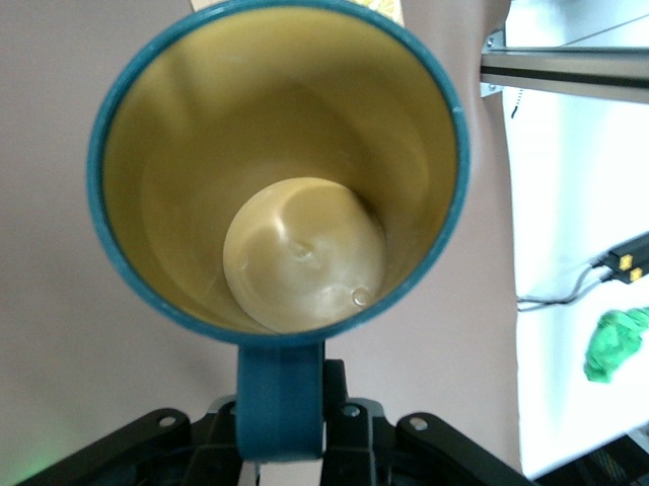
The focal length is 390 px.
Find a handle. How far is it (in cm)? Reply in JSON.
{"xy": [281, 400], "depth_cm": 9.8}
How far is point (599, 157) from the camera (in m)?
0.700
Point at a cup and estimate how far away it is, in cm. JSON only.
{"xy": [279, 172], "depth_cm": 16.4}
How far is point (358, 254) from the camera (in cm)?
15.6
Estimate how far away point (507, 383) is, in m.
0.932
